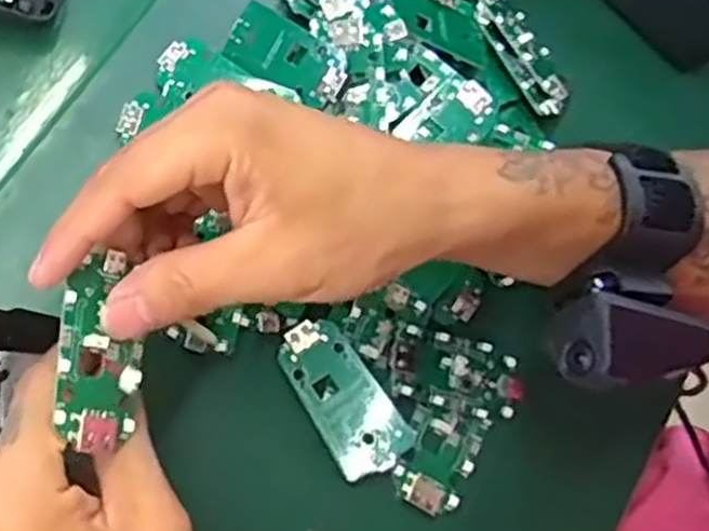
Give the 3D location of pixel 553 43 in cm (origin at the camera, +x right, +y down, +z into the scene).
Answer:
(9.6, -11.4, 43.3)

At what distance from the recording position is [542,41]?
1.409ft

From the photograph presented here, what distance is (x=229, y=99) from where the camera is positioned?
9.59 inches

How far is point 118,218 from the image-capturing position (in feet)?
0.789

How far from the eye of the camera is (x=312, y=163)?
0.820ft

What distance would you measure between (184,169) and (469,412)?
18.6 centimetres

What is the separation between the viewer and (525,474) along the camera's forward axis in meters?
0.374

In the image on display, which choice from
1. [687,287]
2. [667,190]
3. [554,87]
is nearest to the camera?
[667,190]

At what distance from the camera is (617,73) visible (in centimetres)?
44.8

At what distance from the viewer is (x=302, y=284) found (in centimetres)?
25.5

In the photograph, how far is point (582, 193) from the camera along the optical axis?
304 millimetres

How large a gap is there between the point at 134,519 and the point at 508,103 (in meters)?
0.261

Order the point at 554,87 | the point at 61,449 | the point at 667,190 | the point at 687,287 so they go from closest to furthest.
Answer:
1. the point at 61,449
2. the point at 667,190
3. the point at 687,287
4. the point at 554,87

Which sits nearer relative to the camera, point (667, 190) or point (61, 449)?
point (61, 449)

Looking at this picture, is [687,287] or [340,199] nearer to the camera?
[340,199]

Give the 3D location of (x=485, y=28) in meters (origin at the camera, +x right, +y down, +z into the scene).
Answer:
(0.060, -0.115, 0.402)

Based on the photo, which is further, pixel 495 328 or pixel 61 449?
pixel 495 328

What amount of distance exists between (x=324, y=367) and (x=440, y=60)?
0.477 ft

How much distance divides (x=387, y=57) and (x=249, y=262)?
5.78 inches

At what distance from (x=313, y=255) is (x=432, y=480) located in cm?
14.9

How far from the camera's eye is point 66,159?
13.30 inches

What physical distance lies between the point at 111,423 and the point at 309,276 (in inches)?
3.09

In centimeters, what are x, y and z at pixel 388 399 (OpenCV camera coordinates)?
(1.0, 5.3, 34.6)
